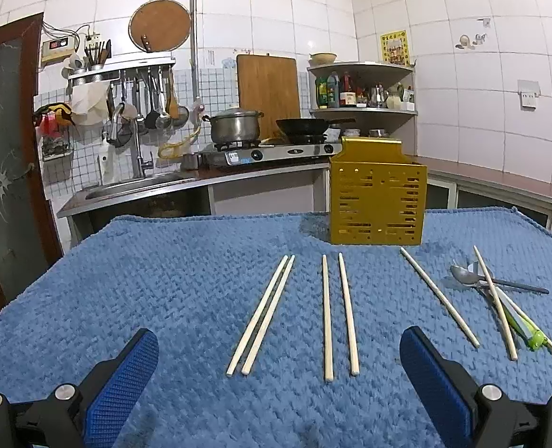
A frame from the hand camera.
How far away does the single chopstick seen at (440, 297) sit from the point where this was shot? The depth is 290 millimetres.
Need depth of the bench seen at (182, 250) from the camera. 454 millimetres, roughly.
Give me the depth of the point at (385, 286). I'd say 327 millimetres.
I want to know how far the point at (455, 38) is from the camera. Approximately 1335 millimetres.
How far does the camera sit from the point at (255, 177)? Roughly 1312 millimetres from the viewpoint.
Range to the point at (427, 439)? 136 millimetres from the camera.
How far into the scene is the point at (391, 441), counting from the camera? Close to 140 millimetres.
